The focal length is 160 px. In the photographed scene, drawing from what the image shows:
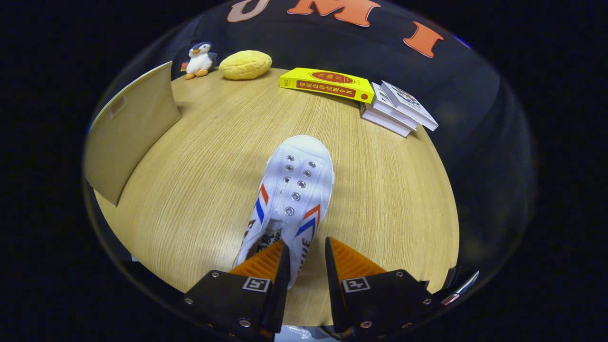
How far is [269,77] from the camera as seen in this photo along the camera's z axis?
0.404 meters

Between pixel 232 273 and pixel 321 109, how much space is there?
1.199 ft

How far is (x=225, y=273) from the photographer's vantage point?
7.0 centimetres

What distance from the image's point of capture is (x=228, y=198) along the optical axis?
0.182 meters

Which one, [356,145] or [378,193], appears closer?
[378,193]

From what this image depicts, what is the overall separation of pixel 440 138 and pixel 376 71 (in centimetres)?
47.4

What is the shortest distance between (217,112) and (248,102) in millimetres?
78

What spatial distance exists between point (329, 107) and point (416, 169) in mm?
265

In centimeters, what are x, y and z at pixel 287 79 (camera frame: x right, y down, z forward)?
(-5.9, -29.8, 33.3)

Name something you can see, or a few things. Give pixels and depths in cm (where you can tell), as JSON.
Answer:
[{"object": "yellow book", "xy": [327, 83], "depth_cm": 32.5}, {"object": "white canvas shoe", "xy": [290, 199]}, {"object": "wooden table", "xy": [200, 189], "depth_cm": 17.8}]

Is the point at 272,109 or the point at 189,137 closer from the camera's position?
the point at 189,137

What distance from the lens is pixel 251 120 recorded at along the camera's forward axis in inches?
10.67

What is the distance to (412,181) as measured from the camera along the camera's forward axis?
0.264 metres

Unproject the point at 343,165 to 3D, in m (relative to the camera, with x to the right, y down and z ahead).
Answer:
(0.056, -0.023, 0.250)

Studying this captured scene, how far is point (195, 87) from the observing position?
33.4cm

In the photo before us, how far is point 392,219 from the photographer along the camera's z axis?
211 millimetres

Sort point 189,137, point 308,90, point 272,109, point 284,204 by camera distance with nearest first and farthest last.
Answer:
1. point 284,204
2. point 189,137
3. point 272,109
4. point 308,90

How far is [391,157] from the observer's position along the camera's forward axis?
28.8 cm
